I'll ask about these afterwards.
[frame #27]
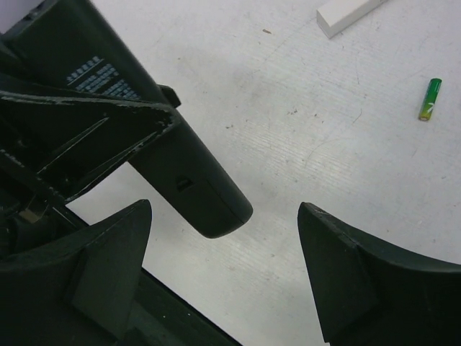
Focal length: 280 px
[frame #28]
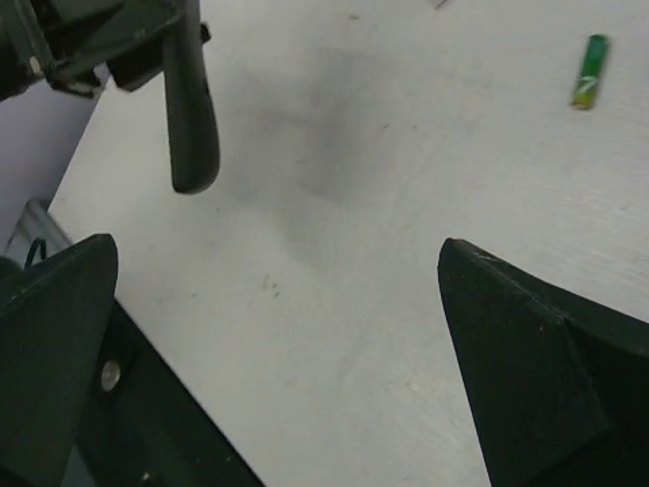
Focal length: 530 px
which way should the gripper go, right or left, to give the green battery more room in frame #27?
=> left
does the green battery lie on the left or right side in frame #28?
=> right
